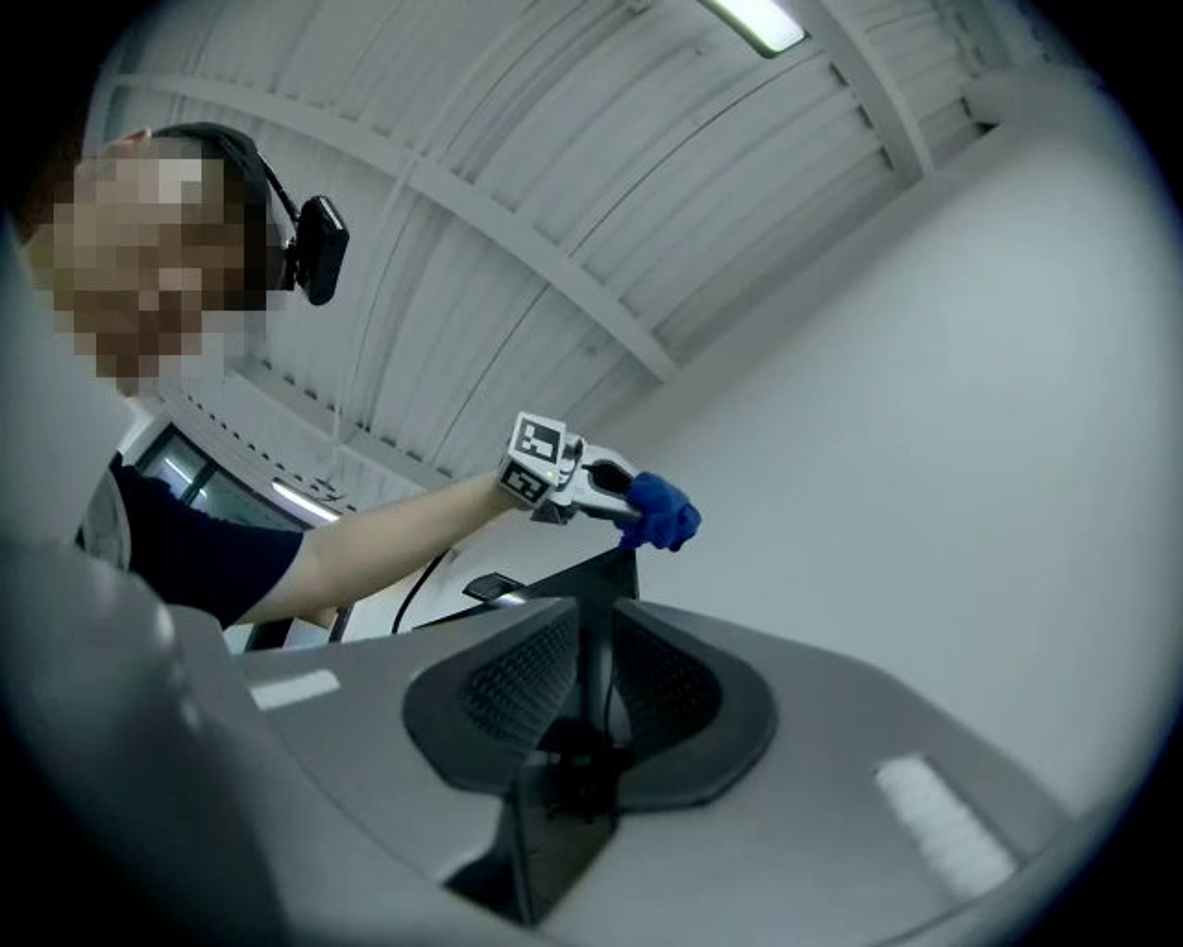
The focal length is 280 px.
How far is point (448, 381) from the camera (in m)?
1.525
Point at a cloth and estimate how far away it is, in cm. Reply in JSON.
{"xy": [671, 520], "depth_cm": 33.0}
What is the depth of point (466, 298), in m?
1.189
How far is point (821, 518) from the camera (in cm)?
53.6
